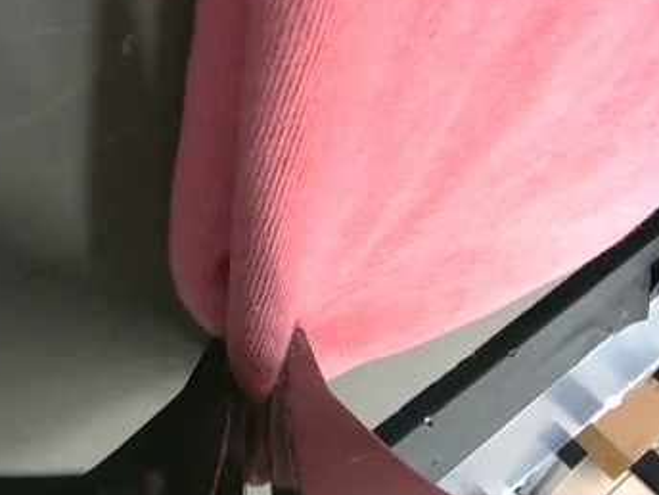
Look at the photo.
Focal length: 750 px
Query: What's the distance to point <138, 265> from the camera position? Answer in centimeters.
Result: around 11.3 centimeters
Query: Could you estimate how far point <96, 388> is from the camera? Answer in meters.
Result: around 0.130 meters
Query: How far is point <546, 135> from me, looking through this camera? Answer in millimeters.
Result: around 151 millimeters
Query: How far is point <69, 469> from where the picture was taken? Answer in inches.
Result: around 5.6 inches
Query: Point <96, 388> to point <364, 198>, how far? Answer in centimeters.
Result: around 5.8 centimeters
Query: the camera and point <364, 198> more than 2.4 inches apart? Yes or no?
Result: yes
